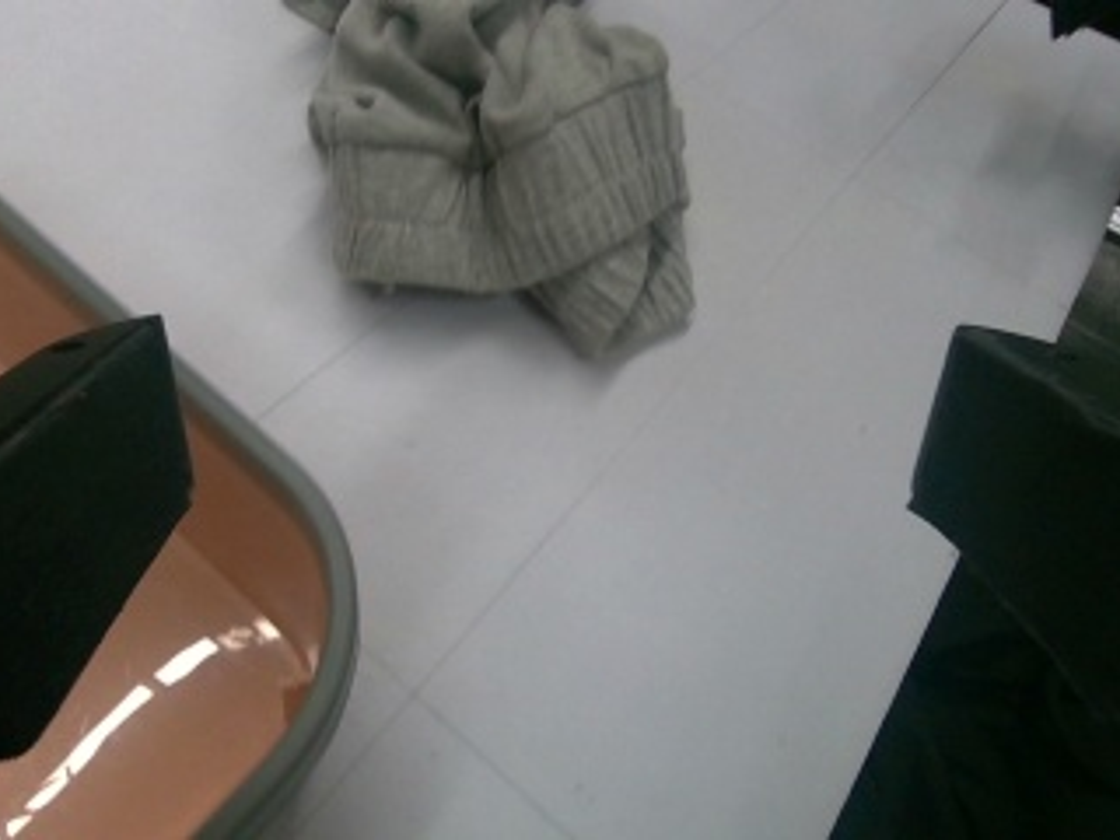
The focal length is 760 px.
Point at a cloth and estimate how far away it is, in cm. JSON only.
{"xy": [498, 131], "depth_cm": 22.7}
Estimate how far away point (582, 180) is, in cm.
23.4
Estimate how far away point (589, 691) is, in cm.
21.1
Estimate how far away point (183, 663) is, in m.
0.198
